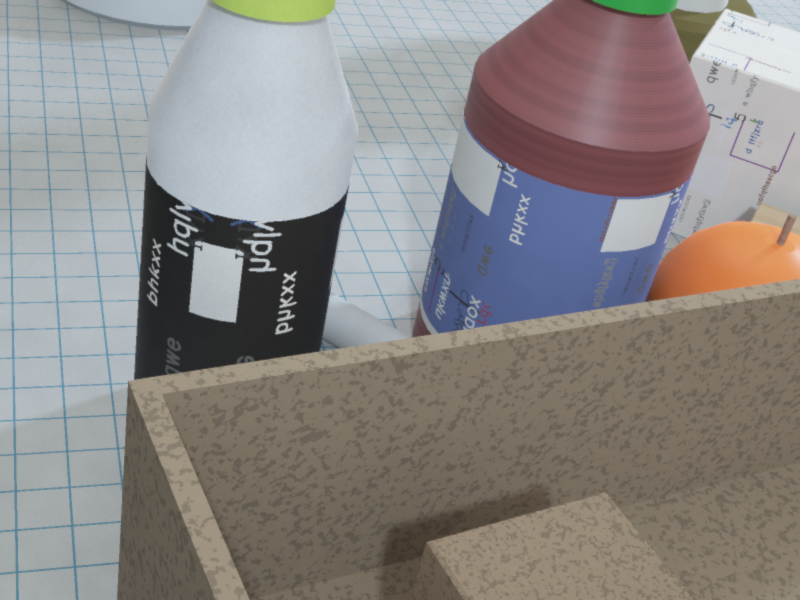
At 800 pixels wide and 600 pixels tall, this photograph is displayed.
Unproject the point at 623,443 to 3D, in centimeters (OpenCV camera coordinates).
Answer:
(6.0, 3.9, 30.7)

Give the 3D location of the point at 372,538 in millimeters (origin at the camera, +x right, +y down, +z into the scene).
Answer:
(-7, 59, 284)

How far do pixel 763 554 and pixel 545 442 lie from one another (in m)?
0.080

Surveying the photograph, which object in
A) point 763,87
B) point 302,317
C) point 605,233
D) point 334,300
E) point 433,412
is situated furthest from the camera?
point 763,87

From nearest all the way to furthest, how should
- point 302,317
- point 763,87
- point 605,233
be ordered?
point 302,317 < point 605,233 < point 763,87

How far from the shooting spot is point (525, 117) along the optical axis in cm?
30.1

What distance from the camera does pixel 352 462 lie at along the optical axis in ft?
0.862

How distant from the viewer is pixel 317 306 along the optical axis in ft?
0.959

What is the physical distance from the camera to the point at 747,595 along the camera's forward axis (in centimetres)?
30.8

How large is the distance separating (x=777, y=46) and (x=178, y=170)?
0.284 m

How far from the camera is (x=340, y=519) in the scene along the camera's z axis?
0.274 metres

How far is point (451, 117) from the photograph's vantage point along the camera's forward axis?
51.7cm

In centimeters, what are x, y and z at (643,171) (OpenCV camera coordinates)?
(6.5, -3.4, 30.3)

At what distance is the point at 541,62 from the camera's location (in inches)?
11.94

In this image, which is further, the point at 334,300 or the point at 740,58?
the point at 740,58

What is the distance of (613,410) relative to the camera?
0.970ft

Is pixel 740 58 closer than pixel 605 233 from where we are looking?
No

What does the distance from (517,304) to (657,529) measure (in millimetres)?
75

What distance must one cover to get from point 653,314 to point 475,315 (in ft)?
0.233

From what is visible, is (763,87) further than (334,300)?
Yes

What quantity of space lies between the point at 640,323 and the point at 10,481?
167 millimetres

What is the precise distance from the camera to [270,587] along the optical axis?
0.913 ft

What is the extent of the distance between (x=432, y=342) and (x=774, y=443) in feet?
0.465
